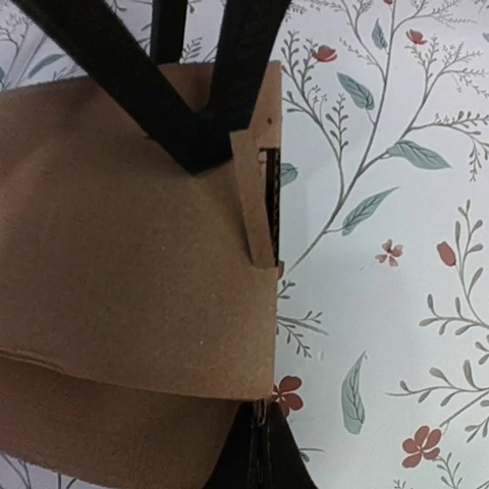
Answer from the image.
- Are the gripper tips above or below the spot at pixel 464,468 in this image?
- The gripper tips appear above the spot at pixel 464,468 in the image.
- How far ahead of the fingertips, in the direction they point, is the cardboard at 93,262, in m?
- 0.008 metres from the fingertips.
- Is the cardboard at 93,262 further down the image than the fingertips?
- No.
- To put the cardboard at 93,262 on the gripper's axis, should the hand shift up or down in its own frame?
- It's up in the gripper's frame.
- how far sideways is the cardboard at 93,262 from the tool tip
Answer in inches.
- About 1.6 inches left.
